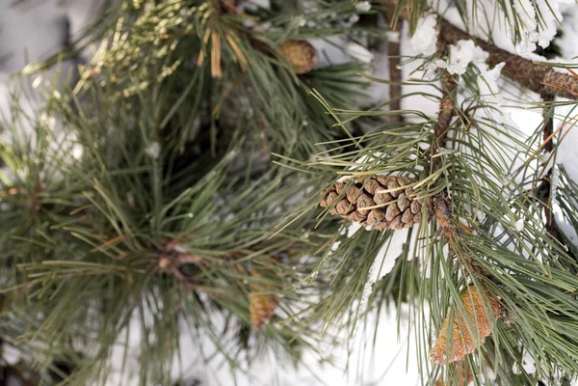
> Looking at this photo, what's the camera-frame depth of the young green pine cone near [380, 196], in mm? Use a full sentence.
The camera is separated from the young green pine cone near [380, 196] by 467 mm.
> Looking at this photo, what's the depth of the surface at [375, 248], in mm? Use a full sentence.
The camera is separated from the surface at [375, 248] by 513 mm.
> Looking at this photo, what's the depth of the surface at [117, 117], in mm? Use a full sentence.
The camera is separated from the surface at [117, 117] by 697 mm.
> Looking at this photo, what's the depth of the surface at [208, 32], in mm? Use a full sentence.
The camera is separated from the surface at [208, 32] by 617 mm.
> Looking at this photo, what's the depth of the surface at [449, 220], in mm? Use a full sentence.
The camera is separated from the surface at [449, 220] by 469 mm.
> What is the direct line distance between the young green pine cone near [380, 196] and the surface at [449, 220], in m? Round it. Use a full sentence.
The 3D distance between the young green pine cone near [380, 196] and the surface at [449, 220] comes to 0.04 m.
